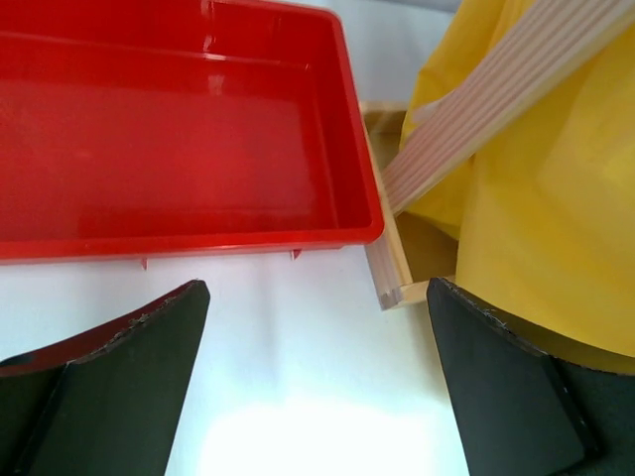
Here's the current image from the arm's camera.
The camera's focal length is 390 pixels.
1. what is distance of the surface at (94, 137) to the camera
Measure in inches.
Maybe 15.9 in.
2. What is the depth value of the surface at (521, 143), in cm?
28.4 cm or so.
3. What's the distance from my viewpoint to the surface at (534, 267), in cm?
It's about 28.6 cm away.
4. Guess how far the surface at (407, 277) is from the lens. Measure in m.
0.394 m or so.
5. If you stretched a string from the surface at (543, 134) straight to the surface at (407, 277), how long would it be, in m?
My estimate is 0.182 m.
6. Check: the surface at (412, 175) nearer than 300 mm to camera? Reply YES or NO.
NO
